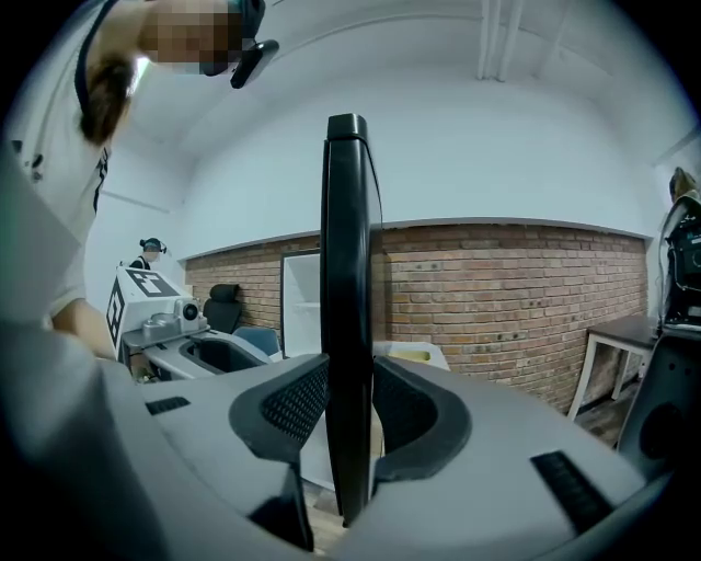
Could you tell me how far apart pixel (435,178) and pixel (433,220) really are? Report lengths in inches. They're about 9.8 in apart.
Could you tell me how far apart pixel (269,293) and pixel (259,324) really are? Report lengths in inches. They're about 12.1 in apart.
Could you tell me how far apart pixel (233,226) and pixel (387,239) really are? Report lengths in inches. They're about 51.6 in apart.
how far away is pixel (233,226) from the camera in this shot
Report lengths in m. Looks like 1.261 m.
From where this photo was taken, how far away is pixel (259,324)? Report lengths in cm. It's about 127.0 cm away.
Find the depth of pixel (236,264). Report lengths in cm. It's roughly 140.7 cm from the lens.
